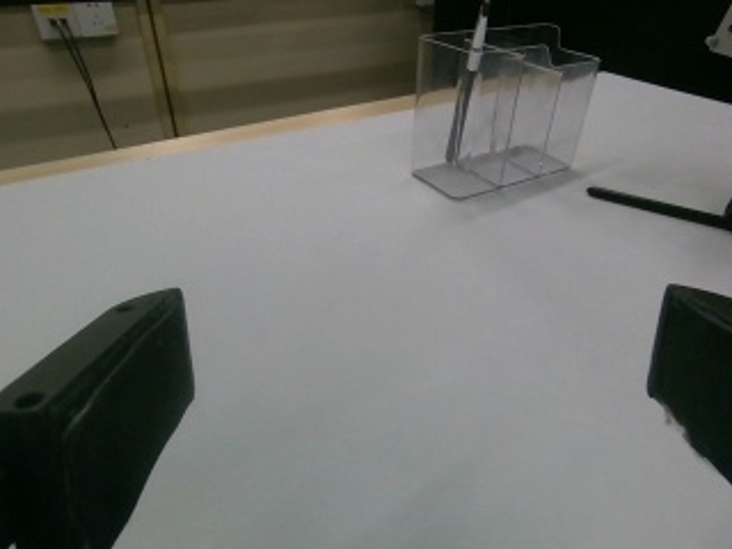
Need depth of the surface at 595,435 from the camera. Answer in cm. 19.4 cm or so.
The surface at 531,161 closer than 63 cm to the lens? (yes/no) yes
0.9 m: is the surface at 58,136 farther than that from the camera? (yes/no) yes
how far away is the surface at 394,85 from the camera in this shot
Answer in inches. Maybe 71.4 in.
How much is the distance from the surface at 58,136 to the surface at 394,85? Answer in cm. Roughly 109.8 cm in a straight line.
